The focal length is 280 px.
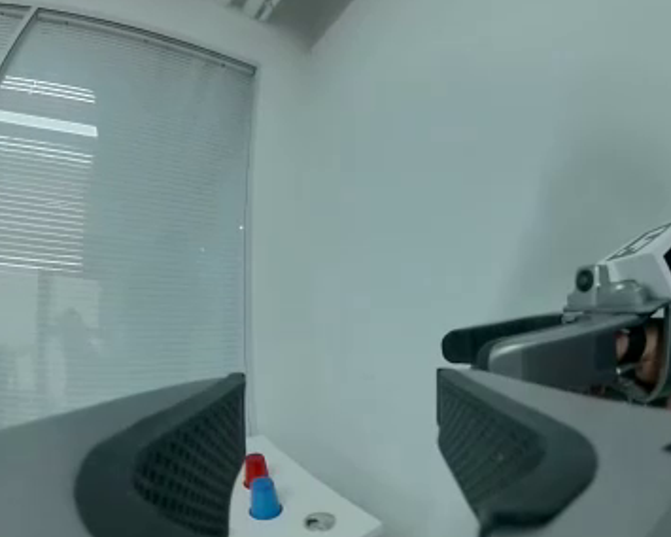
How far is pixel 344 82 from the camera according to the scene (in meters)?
1.082

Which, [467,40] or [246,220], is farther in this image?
[246,220]

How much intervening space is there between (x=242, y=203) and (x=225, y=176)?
0.126m

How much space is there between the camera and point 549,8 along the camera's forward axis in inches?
17.42

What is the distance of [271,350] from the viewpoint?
1.060 metres

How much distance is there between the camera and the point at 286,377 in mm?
1079

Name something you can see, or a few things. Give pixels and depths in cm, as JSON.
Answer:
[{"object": "red cup", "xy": [256, 471], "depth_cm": 62.5}]

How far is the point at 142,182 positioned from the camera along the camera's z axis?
0.858 metres

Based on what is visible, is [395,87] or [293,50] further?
[293,50]

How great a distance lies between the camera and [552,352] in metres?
0.121

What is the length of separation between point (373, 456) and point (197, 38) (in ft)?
6.024

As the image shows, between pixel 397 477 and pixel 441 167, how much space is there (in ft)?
3.107

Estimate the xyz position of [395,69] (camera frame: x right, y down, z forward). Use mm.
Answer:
(218, -710, 858)

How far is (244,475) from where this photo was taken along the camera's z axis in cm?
63.9

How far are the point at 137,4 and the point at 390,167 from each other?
1.378 m

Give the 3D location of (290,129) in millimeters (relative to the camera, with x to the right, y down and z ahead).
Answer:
(-216, -648, 1226)

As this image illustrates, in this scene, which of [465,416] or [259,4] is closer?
[465,416]

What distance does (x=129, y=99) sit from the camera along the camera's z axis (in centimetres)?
82.5
